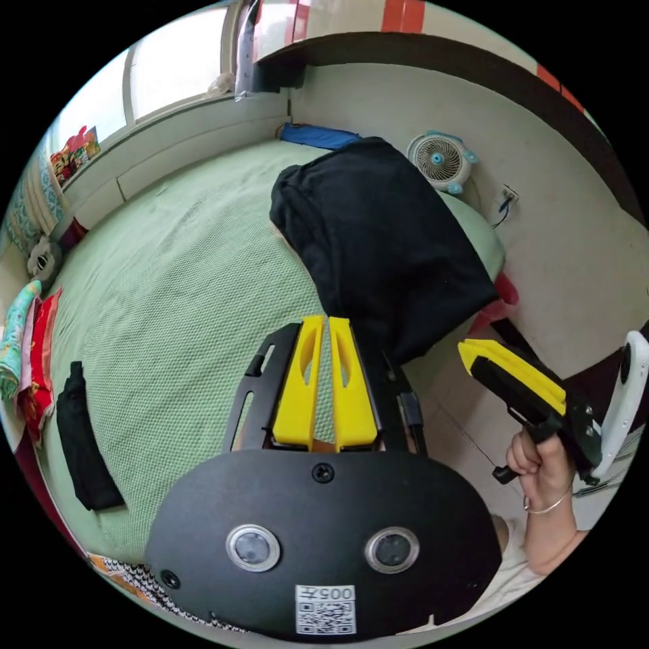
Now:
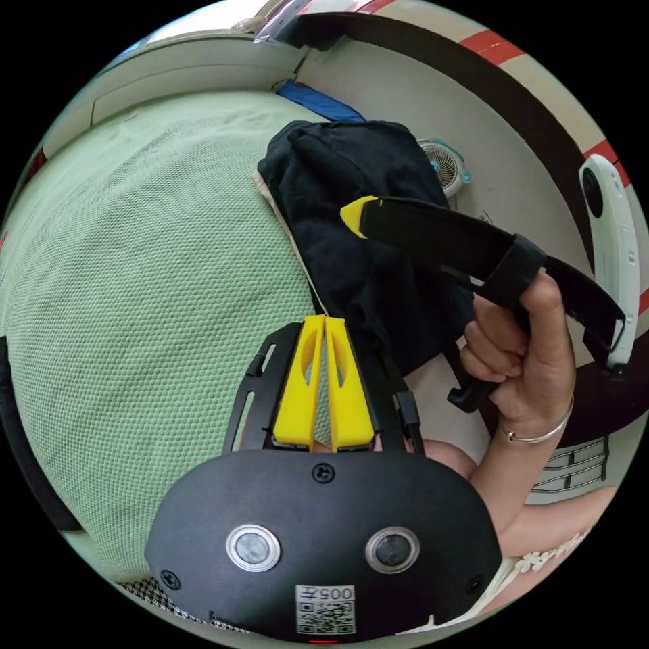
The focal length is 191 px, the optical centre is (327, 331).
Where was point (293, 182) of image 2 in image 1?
[292, 224]
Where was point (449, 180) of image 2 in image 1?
[457, 165]
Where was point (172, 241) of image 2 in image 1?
[217, 286]
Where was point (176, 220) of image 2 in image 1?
[219, 270]
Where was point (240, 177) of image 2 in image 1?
[260, 228]
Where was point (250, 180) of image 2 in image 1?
[268, 228]
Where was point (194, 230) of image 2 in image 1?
[232, 276]
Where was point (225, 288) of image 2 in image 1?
[257, 312]
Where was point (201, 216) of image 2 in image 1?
[236, 265]
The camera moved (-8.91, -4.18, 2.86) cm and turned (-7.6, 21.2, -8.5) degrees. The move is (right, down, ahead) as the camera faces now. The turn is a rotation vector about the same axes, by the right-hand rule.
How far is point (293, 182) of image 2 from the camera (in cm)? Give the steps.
Same point in image 1: (292, 224)
Lens distortion: too large to triangulate
Estimated depth: about 19.7 cm
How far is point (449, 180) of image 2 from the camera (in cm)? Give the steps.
Same point in image 1: (457, 165)
Lens distortion: too large to triangulate
Estimated depth: about 60.8 cm
